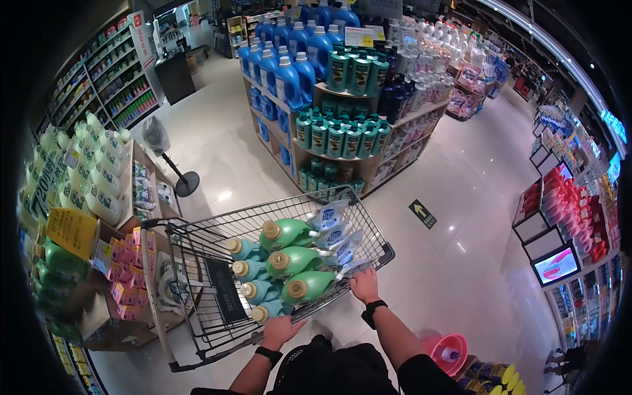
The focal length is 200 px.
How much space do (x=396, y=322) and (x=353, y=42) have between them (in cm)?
108.8

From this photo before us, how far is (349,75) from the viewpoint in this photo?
84.9 centimetres

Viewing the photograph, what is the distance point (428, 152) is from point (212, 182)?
2347 mm

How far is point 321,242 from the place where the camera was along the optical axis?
0.830 m

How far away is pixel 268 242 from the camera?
735 millimetres

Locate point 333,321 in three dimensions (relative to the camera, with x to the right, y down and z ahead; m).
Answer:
(0.053, 0.860, 1.323)

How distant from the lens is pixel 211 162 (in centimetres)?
195.0

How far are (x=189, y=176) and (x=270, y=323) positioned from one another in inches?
70.70

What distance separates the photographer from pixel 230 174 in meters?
1.818

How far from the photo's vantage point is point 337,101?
992 mm

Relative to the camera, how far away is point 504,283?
4.465 feet

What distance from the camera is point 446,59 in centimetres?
111.9

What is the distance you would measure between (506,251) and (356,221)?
80.90 inches

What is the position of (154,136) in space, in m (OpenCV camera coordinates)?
(-1.263, -0.508, 1.020)

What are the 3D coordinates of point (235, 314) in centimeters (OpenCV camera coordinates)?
(-35.5, 42.5, 65.1)

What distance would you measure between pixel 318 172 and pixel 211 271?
0.988 m

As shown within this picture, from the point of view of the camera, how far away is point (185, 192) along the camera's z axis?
64.22 inches
